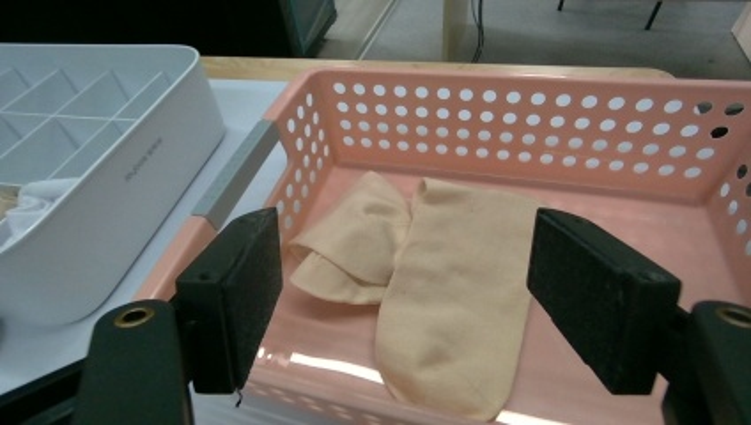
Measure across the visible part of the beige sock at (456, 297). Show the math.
True span: about 7.7 cm
Endpoints: (391, 284), (526, 313)
Apparent span = sqrt((526 - 391)^2 + (313 - 284)^2) = 138 px
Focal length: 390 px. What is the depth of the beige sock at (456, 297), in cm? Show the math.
Depth = focal length * true span / apparent span = 390 * 7.7 / 138 = 21.8 cm
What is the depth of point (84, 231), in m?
0.233
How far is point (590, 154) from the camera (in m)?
0.262
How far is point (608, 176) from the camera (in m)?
0.268
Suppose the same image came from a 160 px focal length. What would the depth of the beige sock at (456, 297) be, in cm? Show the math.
Depth = focal length * true span / apparent span = 160 * 7.7 / 138 = 8.9 cm
